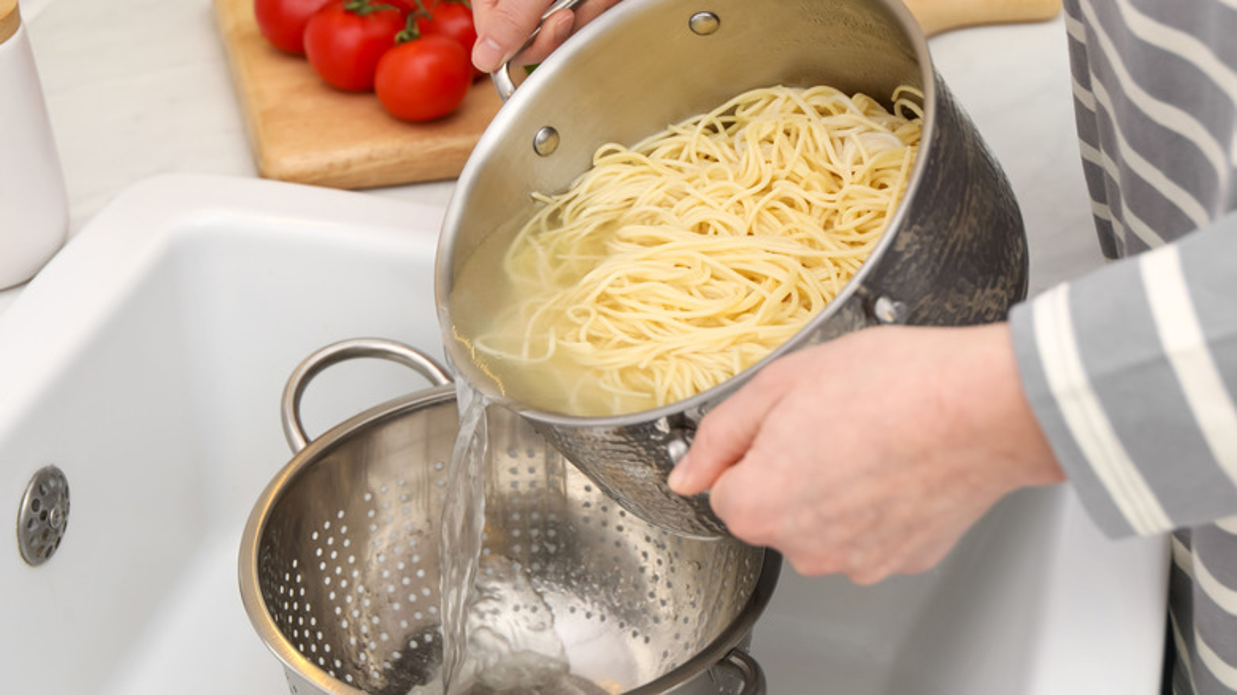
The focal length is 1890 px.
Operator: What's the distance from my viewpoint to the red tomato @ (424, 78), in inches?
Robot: 38 in.
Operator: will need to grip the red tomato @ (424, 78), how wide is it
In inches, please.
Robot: 2 in.
